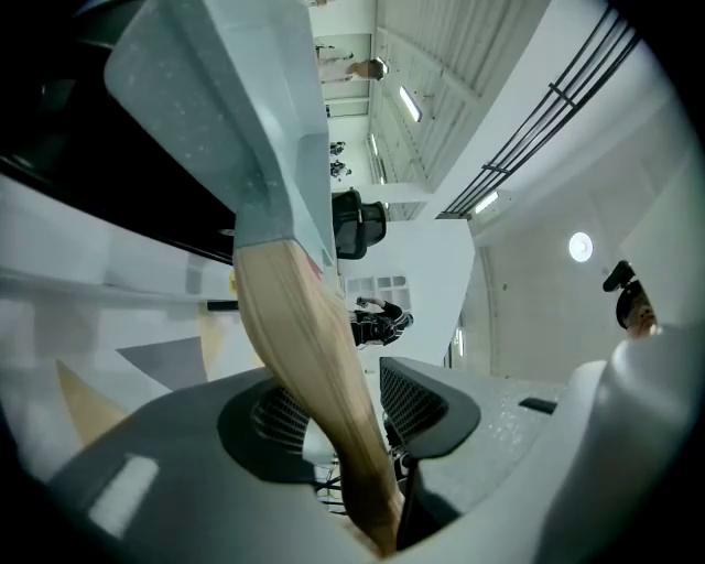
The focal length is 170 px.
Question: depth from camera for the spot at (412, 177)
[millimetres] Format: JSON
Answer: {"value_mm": 3341}

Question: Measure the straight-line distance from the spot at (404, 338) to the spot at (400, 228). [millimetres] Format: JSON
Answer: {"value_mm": 2303}

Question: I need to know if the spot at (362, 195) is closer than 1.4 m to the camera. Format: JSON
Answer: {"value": false}

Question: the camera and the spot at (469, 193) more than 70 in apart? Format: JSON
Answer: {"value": true}

